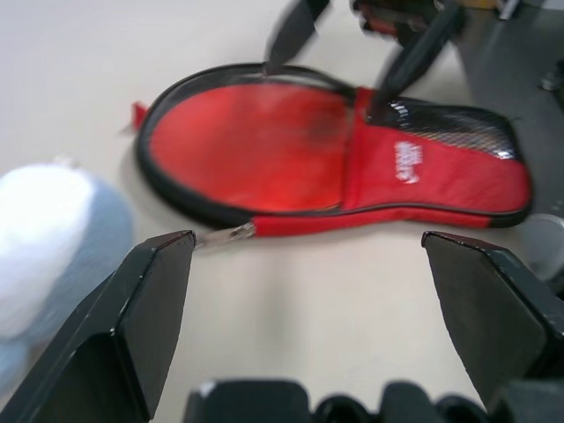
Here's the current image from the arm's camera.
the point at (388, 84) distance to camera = 17.8 cm.
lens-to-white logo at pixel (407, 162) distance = 22.7 cm.
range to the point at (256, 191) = 21.0 cm.
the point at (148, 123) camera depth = 24.4 cm.
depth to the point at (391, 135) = 23.9 cm.
